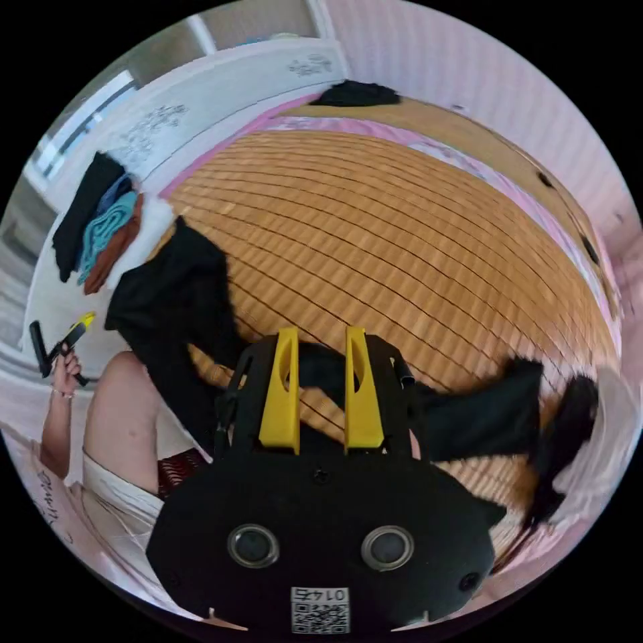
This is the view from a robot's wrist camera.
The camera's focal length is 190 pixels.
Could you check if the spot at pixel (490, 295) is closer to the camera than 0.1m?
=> no
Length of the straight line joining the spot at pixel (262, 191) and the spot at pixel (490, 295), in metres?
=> 0.474m
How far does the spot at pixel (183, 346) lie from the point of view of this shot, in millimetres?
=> 260mm
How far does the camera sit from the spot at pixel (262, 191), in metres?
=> 0.334m
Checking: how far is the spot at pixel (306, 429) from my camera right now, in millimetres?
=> 213mm
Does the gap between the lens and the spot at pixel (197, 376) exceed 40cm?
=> no
